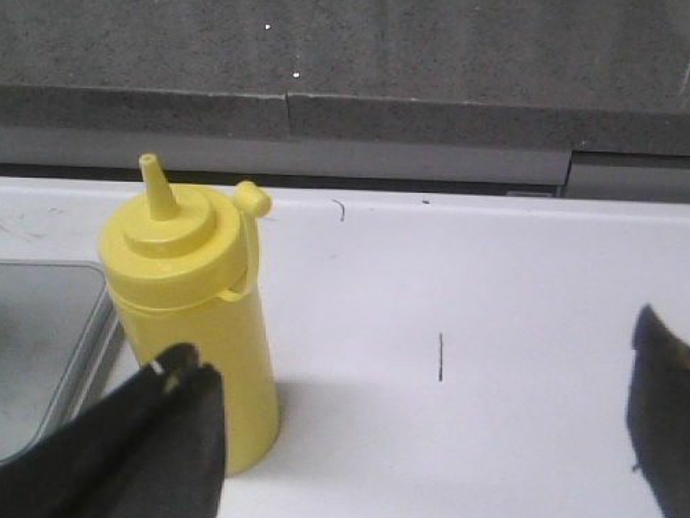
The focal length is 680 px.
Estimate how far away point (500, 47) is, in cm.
56.5
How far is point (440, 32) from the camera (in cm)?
58.4
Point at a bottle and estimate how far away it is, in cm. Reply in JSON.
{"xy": [181, 245], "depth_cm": 27.4}
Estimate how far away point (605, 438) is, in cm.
40.0
